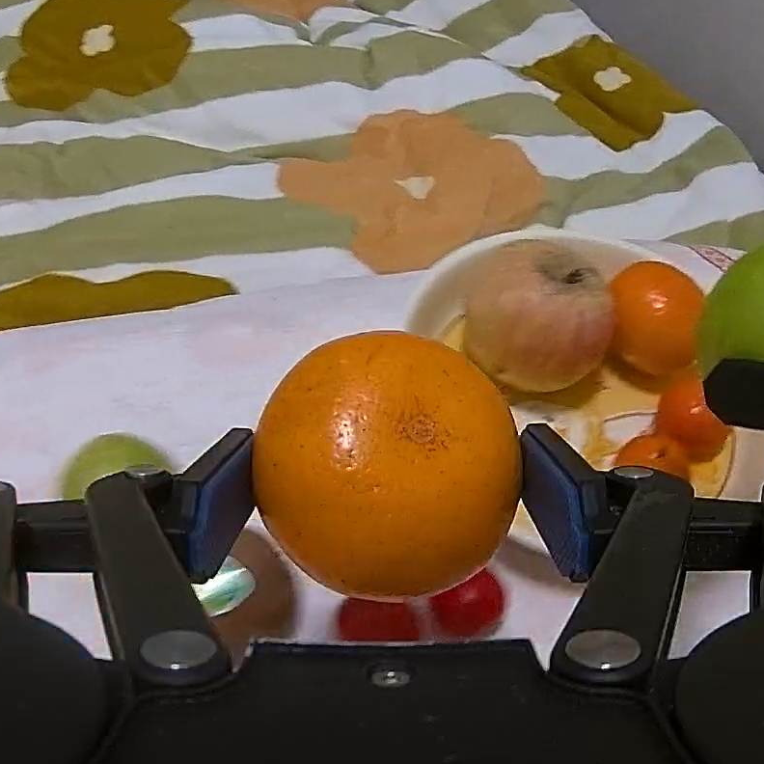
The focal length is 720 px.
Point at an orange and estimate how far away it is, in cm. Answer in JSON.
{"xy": [384, 443], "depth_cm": 13.3}
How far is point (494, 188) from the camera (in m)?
0.748
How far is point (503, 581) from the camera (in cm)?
27.8
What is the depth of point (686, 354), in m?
0.335
